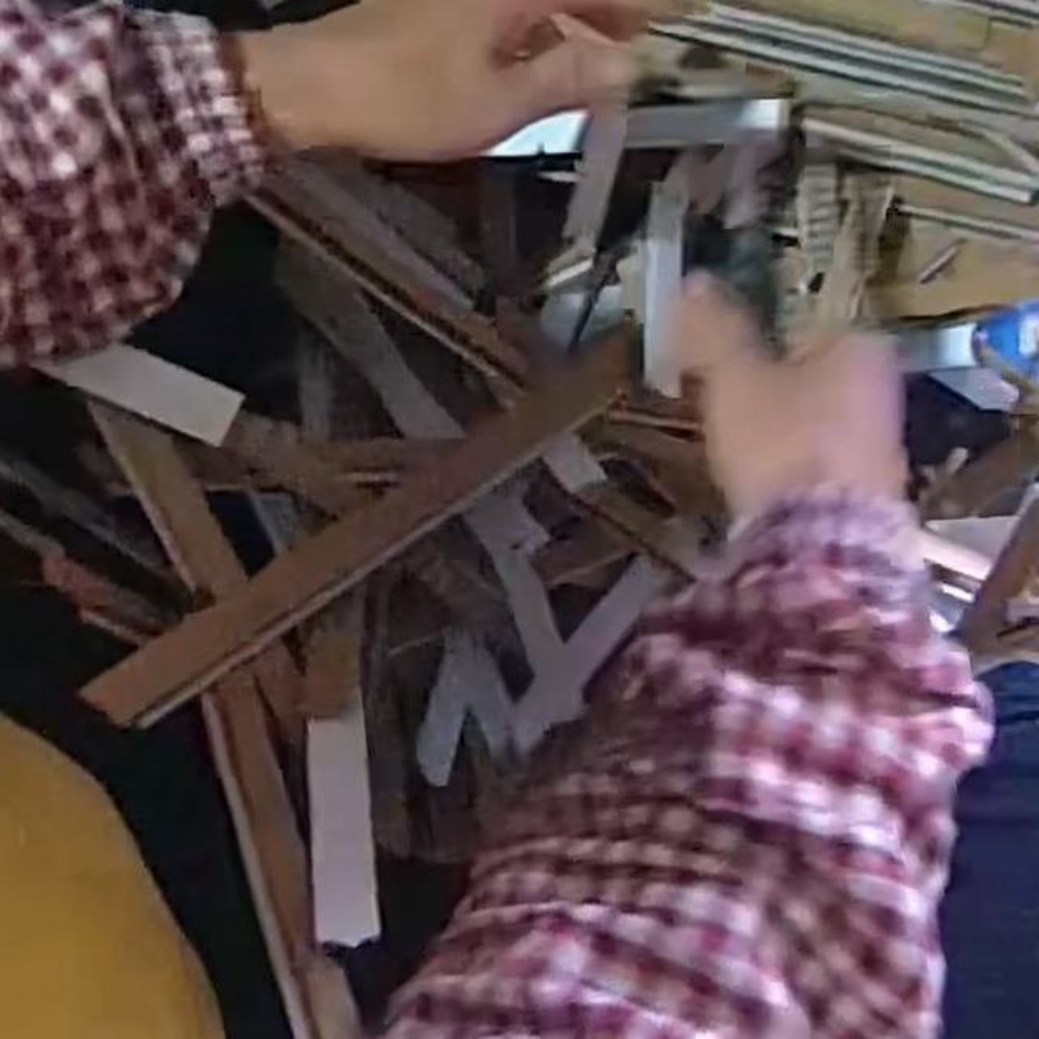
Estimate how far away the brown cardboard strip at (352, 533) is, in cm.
44.4
